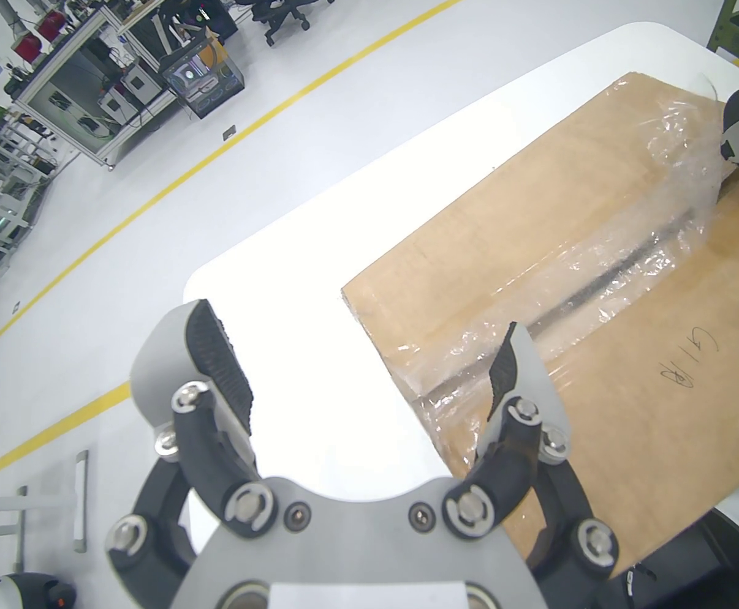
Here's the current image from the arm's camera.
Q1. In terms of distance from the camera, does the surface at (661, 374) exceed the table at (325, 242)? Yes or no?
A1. No

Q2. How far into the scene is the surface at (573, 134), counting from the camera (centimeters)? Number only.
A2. 22.8

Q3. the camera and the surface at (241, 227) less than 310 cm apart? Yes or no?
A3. Yes

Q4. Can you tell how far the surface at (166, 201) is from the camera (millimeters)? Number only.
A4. 1960

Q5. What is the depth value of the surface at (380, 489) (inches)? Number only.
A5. 13.1

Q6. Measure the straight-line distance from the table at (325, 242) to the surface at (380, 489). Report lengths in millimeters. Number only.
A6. 374

